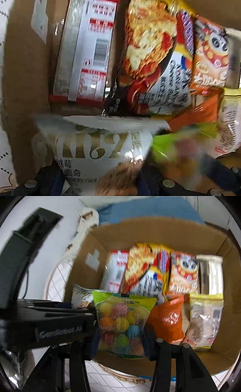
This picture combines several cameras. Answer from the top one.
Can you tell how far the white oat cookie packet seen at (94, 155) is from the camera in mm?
Seen from the camera, the white oat cookie packet seen at (94, 155) lies at a depth of 85 millimeters.
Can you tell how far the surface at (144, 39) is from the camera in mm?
Seen from the camera, the surface at (144, 39) lies at a depth of 164 millimeters.
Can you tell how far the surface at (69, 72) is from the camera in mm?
Seen from the camera, the surface at (69, 72) lies at a depth of 170 millimeters.
